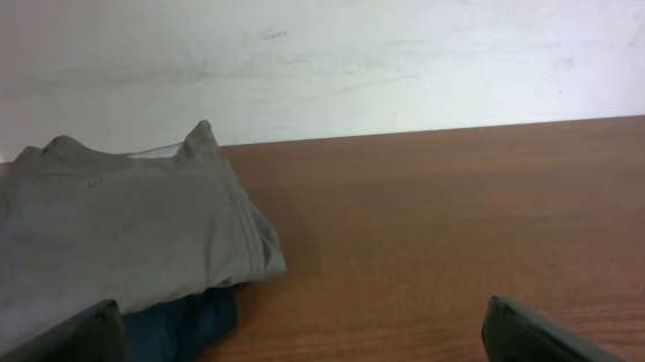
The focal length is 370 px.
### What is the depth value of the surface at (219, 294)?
~27.5 centimetres.

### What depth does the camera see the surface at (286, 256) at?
~37.2 centimetres.

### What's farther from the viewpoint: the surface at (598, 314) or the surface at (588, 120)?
The surface at (588, 120).

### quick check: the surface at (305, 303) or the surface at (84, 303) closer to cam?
The surface at (84, 303).

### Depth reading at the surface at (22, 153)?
~37.7 centimetres.

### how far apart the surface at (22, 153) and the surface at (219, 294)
~28.6 centimetres.

